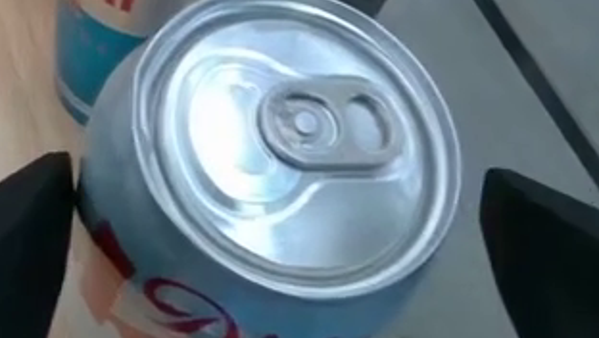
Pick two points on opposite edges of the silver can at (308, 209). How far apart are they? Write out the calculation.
Physical span ~ 5.5 cm
Edge pixels: (80, 174), (446, 231)
Span in the image = sqrt((446 - 80)**2 + (231 - 174)**2) = 370 px
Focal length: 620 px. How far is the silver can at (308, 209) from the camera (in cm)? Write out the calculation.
Distance = focal length * physical span / span in the image = 620 * 5.5 / 370 = 9.2 cm
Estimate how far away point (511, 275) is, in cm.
9.6
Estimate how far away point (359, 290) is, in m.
0.084
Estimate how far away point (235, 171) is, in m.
0.087
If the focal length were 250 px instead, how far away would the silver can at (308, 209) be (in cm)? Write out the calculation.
Distance = focal length * physical span / span in the image = 250 * 5.5 / 370 = 3.7 cm
